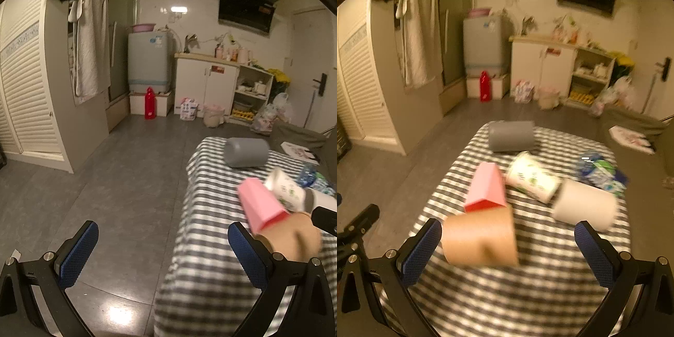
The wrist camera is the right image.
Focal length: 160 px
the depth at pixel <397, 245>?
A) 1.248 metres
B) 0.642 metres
B)
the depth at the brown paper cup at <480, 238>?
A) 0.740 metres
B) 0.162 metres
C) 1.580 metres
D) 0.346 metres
B)
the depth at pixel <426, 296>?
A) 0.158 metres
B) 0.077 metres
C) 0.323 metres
A)
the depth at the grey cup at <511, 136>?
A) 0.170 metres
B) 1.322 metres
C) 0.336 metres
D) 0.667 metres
C)
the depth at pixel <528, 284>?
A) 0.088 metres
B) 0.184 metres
B)
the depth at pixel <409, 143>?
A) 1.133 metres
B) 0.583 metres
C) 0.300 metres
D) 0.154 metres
A)
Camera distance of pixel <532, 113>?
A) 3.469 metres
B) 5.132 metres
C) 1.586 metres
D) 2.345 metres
C)
